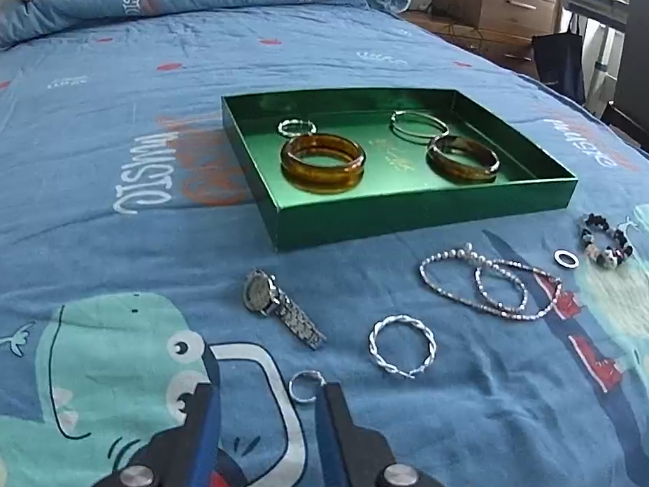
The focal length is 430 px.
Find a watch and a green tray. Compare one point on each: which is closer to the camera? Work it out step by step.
Watch: at (280, 299), depth ≈ 26.5 cm
Green tray: at (414, 220), depth ≈ 30.3 cm
Comparison: 26.5 < 30.3
Answer: watch
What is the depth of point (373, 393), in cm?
22.3
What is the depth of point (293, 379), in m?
0.228
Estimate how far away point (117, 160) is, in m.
0.390
